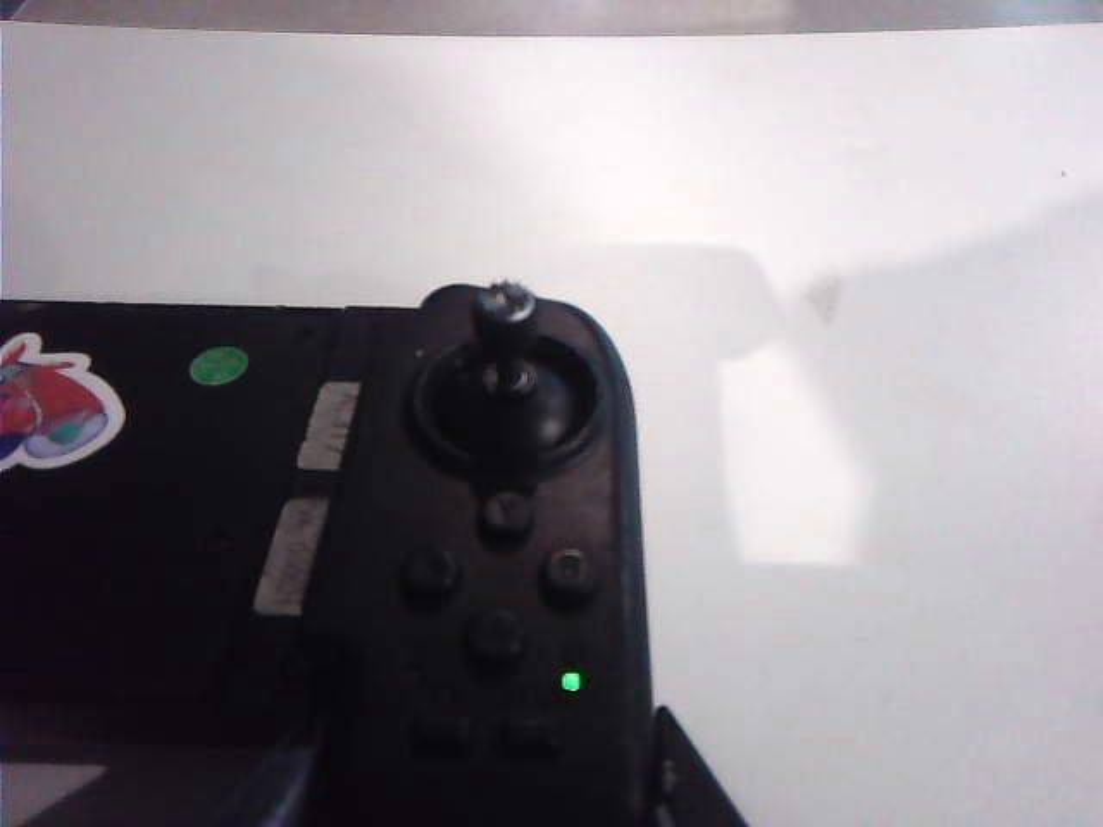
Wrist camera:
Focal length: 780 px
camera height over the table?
It's 139 mm up.
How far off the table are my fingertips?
I'd estimate 39 mm.
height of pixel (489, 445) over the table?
It's 44 mm up.
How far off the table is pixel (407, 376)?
It's 39 mm up.
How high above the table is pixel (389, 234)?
Its height is 0 mm.
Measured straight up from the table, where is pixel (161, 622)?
Its height is 32 mm.
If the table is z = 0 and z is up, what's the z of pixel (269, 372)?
Its height is 27 mm.
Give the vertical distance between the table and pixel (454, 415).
Its height is 43 mm.
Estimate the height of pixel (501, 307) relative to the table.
It's 59 mm up.
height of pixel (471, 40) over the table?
It's 0 mm up.
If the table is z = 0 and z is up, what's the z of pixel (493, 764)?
Its height is 46 mm.
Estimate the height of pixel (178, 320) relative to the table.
It's 26 mm up.
